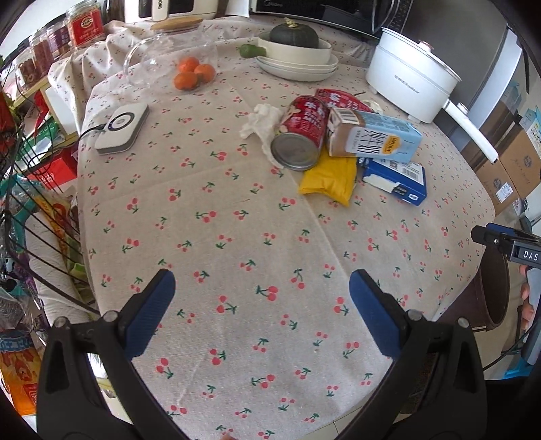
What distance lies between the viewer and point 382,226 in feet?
0.67

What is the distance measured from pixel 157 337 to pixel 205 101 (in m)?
0.30

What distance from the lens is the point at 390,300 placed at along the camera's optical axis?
0.07 m

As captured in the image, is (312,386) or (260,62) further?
(260,62)

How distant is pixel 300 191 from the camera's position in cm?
20.8

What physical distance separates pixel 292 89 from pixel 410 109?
28.8 cm

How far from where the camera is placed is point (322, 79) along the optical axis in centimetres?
33.6

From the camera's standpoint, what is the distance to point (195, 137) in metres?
0.23

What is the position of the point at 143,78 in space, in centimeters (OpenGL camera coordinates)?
(-23.2, 26.4, -29.7)

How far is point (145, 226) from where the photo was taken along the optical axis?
0.17 meters

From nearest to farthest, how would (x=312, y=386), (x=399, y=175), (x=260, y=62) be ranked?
(x=312, y=386)
(x=399, y=175)
(x=260, y=62)

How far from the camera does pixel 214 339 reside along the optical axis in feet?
0.44

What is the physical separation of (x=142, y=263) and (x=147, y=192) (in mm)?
74

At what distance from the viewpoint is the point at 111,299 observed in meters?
0.13

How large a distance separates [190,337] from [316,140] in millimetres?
207

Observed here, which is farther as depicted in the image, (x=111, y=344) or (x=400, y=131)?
(x=400, y=131)

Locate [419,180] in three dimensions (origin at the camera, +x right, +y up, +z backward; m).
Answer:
(0.203, 0.041, -0.210)

